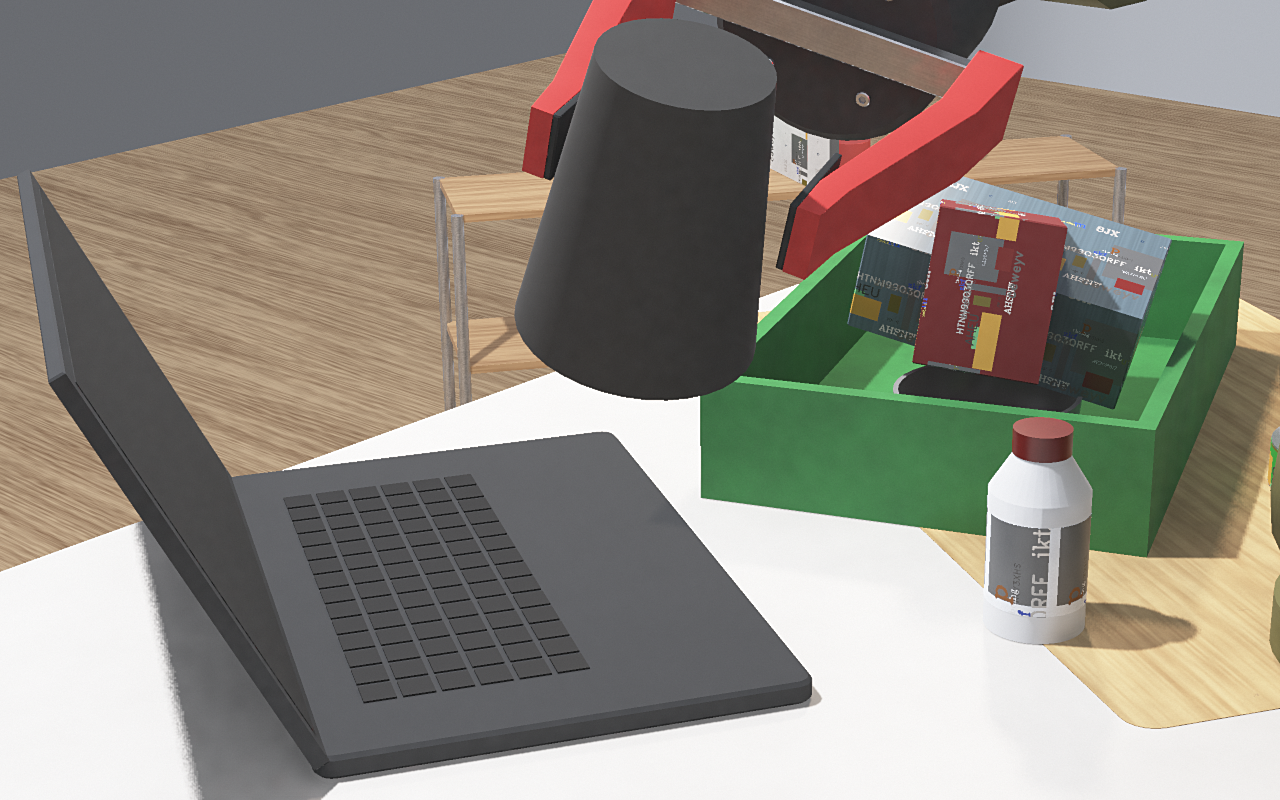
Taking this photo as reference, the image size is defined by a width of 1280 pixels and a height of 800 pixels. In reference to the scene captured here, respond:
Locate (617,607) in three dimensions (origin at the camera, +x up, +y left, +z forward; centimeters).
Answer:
(-10.7, 1.2, 114.3)

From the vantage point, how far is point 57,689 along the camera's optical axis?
109.4cm

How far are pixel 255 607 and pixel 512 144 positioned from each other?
506.3cm

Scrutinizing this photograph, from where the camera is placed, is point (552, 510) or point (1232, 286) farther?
point (1232, 286)

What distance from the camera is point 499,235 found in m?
5.217

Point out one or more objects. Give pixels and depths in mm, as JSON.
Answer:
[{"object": "box", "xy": [990, 291], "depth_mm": 1270}, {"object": "cup", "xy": [656, 216], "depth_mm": 578}]

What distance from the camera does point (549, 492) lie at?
1.289 m

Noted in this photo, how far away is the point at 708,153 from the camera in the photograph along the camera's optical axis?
0.571 m

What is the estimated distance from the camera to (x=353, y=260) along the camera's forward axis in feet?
16.548

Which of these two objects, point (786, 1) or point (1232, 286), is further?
point (1232, 286)

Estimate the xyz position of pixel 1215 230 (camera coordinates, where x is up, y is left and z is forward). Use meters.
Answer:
(0.394, -1.337, 5.155)

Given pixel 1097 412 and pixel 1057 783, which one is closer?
pixel 1057 783

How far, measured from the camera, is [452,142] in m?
6.092

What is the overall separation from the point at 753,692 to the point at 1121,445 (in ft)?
0.910

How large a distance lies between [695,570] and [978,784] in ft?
0.789

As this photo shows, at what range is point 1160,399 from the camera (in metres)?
1.235

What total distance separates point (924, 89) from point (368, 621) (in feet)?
1.755

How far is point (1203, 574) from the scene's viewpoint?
1196 millimetres
